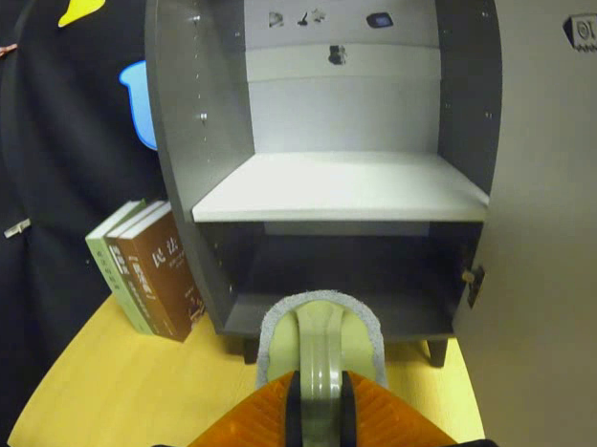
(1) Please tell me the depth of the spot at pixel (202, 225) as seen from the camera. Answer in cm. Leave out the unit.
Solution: 38.2
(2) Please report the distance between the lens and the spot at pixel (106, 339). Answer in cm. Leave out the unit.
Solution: 54.2
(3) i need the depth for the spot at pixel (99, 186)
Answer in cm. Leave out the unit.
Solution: 72.8
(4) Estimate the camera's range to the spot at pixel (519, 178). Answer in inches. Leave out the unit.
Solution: 8.9
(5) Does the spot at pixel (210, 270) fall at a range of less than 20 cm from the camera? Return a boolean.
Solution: false
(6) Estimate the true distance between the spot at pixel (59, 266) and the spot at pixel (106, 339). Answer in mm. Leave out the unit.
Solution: 438
